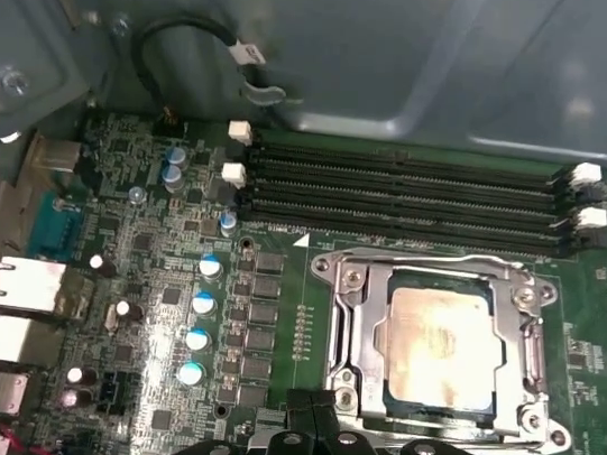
Question: Estimate how far the silvery cpu cover near (x=367, y=324) lies from the spot at (x=14, y=114) in the physical scene.
Options: 29.2 centimeters | 125.2 centimeters | 14.1 centimeters | 60.4 centimeters
Answer: 14.1 centimeters

Question: How far away does the spot at (x=283, y=206) sit from the point where this was shot?
Options: 96.9 centimeters | 32.7 centimeters | 56.3 centimeters | 19.0 centimeters
Answer: 19.0 centimeters

Question: How far away from the viewer does the silvery cpu cover near (x=367, y=324) sit?
Options: 24.4 centimeters | 17.1 centimeters
Answer: 17.1 centimeters

